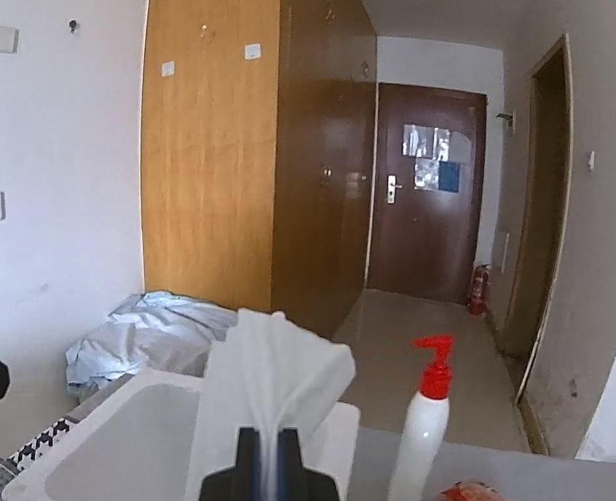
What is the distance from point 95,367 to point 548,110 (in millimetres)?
2868

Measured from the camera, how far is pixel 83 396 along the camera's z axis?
1115mm

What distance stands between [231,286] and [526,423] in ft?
5.203

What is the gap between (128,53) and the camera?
4.431 feet

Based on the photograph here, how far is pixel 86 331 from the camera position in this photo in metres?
1.289

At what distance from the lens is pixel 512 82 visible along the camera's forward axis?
2901mm

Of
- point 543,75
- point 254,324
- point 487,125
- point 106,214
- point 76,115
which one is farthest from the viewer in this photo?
point 487,125

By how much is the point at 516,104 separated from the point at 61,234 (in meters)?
3.211

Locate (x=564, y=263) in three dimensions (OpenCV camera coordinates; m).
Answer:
(1.253, -0.007, 1.660)

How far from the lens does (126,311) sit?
145.1cm

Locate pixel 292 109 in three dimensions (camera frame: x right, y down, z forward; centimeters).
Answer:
(-4.9, -55.4, 149.0)

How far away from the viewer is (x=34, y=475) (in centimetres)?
15.8

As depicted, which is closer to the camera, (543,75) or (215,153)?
(215,153)

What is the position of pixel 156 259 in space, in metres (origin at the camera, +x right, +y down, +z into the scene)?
(-0.630, 0.023, 1.583)

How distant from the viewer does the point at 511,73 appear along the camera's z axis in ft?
9.541

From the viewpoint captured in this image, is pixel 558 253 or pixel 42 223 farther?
pixel 558 253

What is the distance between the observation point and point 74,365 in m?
1.124

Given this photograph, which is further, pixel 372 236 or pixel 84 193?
pixel 372 236

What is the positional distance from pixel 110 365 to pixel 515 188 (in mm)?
2948

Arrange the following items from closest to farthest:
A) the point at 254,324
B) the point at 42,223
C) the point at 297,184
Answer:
the point at 254,324 → the point at 42,223 → the point at 297,184

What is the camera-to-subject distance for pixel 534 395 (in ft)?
5.653

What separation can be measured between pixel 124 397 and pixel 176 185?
4.414 ft

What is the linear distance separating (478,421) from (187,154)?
1818 millimetres
